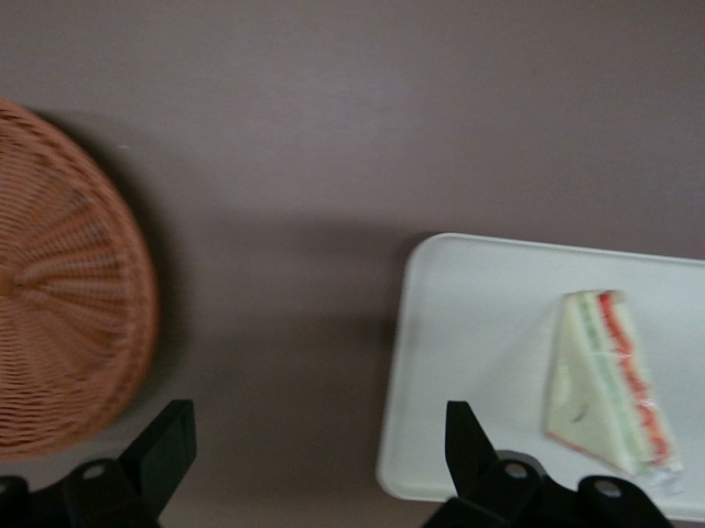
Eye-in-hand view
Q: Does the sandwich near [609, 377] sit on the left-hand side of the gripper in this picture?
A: No
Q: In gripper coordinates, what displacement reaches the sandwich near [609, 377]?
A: 21.6 centimeters to the right; 6.2 centimeters down; 16.5 centimeters forward
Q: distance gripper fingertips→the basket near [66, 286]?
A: 29.9 centimeters
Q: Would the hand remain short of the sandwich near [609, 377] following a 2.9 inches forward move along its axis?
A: Yes
